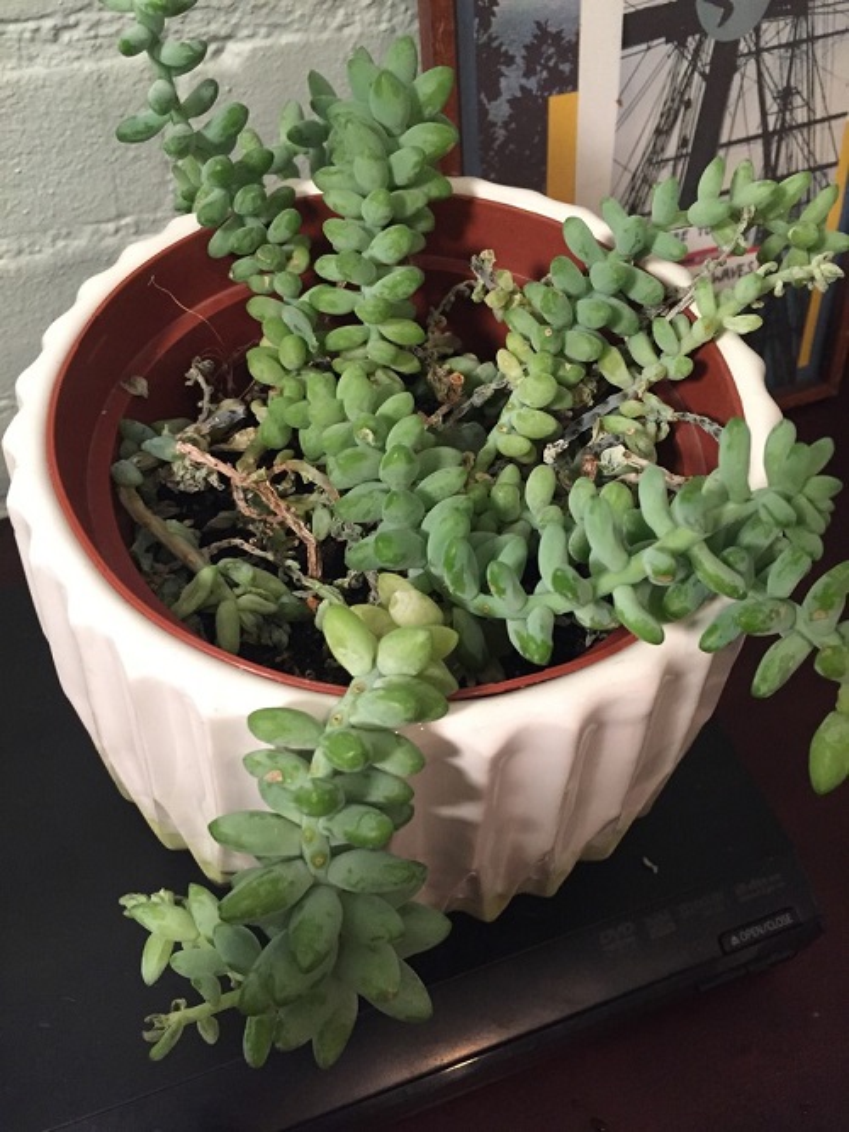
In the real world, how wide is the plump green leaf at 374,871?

Around 0.8 cm, I'd say.

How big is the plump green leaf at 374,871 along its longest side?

Roughly 1.9 cm at its longest.

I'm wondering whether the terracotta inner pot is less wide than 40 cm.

Yes.

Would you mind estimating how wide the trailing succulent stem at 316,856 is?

Looks like 5.0 cm.

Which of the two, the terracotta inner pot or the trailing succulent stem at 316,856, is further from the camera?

The terracotta inner pot is deeper.

